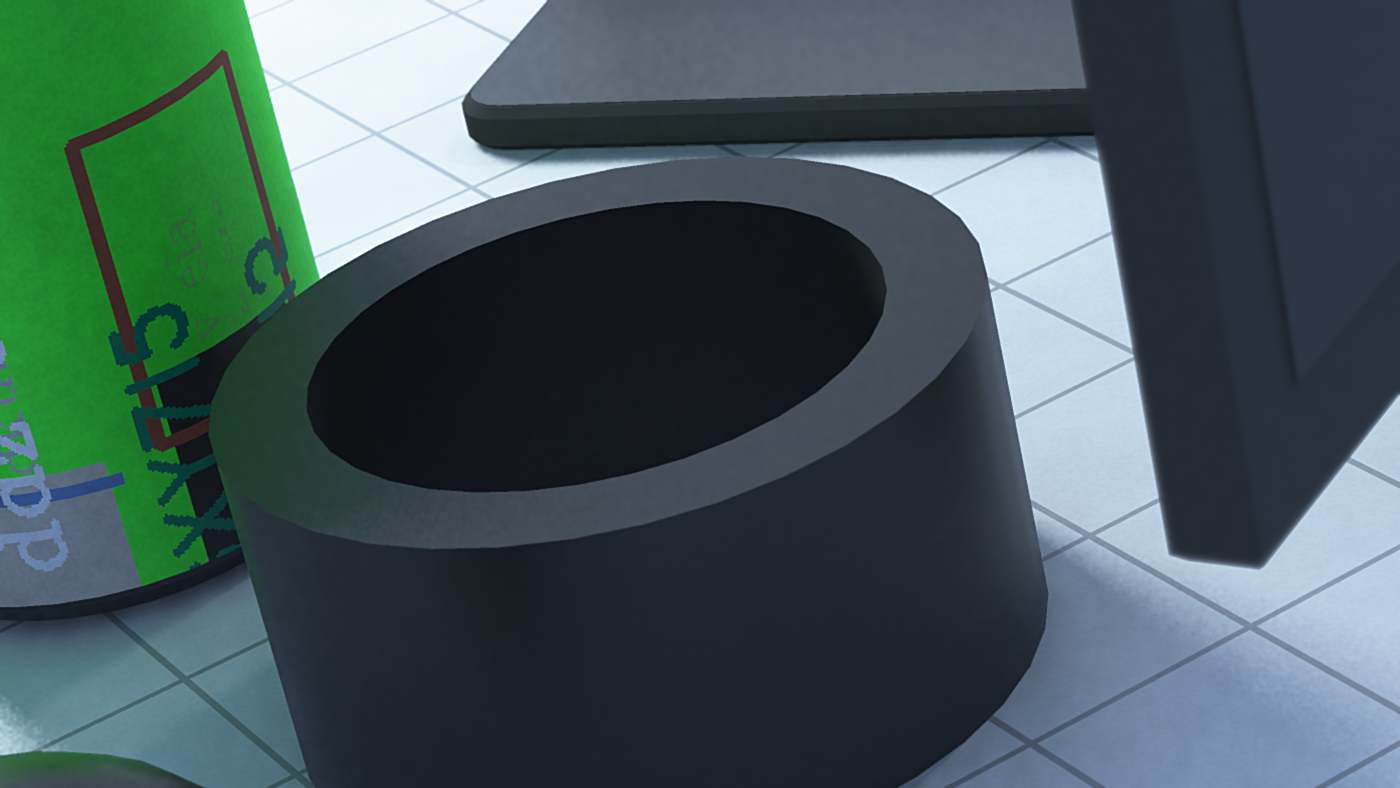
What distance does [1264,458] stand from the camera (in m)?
0.325

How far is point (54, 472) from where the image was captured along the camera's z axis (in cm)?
60.0

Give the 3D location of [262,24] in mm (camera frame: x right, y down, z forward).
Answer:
(-81, -69, 802)

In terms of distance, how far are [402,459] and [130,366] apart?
42mm

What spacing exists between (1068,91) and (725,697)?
194 mm

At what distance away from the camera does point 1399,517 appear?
567mm

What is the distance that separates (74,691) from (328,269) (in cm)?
12.4

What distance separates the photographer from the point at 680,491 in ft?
1.681

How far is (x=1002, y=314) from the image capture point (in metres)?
0.640

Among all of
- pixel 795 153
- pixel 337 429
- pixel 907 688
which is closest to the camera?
pixel 907 688

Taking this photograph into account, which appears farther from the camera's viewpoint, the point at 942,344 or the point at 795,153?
the point at 795,153

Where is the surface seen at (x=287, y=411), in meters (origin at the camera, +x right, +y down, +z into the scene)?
(-0.053, 0.002, 0.552)

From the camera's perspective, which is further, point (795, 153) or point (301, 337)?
point (795, 153)

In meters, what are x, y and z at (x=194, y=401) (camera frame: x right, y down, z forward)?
(-0.071, 0.001, 0.603)

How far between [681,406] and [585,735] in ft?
0.291

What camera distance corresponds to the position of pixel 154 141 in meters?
0.588

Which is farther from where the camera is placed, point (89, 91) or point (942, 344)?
point (89, 91)

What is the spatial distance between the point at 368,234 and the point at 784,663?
21.0cm

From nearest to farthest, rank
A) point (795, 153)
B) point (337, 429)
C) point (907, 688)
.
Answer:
point (907, 688), point (337, 429), point (795, 153)

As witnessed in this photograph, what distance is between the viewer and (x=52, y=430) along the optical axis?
23.51 inches

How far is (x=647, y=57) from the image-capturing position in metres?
0.731

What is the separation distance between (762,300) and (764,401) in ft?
0.054

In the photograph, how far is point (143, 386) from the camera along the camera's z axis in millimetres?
598
